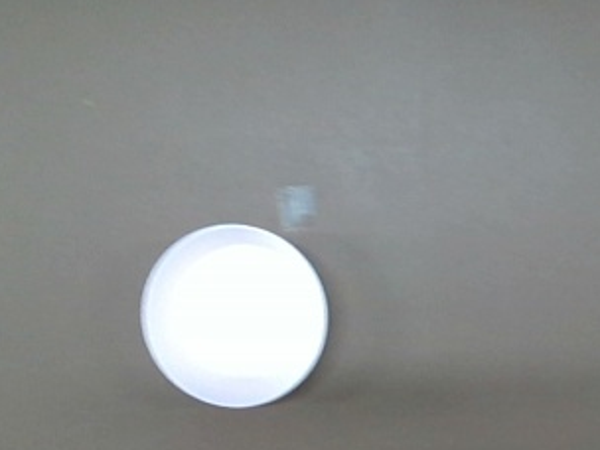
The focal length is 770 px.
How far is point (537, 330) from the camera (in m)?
0.53
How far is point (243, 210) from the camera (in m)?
0.53
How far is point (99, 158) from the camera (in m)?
0.53
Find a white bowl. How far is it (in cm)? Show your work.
Location: (231, 297)
Edges: (233, 225), (233, 407)
Span in pixels = 407 − 225 = 182 px
Real span ≈ 12.1 cm
Depth = focal length × real span ÷ span in pixels = 770 × 12.1 ÷ 182 = 51.2 cm
